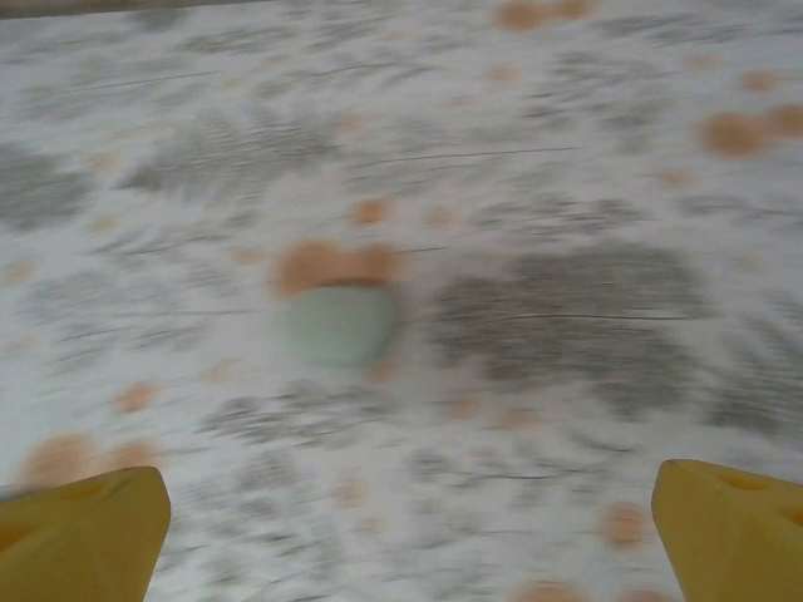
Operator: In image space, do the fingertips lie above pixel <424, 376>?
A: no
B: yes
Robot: A
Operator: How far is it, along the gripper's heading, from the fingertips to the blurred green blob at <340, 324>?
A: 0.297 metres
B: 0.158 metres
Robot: B
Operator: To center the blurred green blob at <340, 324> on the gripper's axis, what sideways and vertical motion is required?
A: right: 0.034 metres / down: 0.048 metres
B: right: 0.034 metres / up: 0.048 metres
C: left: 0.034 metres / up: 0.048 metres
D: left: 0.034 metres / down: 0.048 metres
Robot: D
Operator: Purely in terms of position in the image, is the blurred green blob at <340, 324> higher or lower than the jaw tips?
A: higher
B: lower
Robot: A
